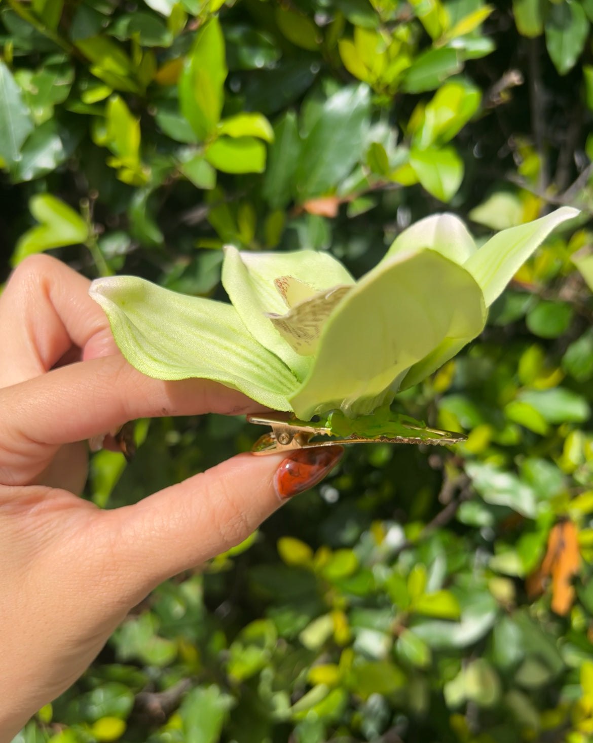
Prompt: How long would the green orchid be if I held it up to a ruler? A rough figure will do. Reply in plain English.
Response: 4in end to end.

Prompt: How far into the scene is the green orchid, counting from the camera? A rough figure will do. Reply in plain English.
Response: The camera is 6in from the green orchid.

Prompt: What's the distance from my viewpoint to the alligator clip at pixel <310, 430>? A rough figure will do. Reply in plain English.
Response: It's roughly 7in from the lens.

